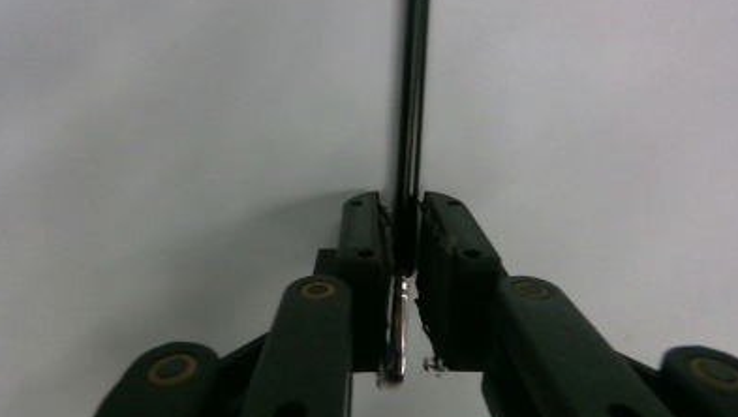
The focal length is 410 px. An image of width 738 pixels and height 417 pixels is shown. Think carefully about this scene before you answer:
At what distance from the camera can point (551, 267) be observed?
0.114 metres

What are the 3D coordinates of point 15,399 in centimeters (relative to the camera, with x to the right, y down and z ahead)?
(-9.6, 5.2, 10.7)

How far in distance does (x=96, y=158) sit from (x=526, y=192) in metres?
0.111

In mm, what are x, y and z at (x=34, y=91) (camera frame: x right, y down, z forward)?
(-81, -28, 96)

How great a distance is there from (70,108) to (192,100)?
0.097 feet

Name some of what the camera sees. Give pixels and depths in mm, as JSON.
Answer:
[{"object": "thin black pen", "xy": [415, 92], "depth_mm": 103}]

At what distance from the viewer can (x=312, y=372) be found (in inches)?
1.98

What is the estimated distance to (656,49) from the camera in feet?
0.351

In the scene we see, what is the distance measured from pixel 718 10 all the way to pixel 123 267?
168 millimetres

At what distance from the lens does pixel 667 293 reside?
118mm

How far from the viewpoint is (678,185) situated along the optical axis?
0.372ft

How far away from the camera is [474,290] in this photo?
2.81 inches

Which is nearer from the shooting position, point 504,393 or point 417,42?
point 504,393

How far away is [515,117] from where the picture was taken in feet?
0.350

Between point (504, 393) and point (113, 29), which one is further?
point (113, 29)

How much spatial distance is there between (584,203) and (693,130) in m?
0.035

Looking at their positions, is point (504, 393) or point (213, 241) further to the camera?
point (213, 241)

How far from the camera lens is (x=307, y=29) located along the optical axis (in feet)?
0.325
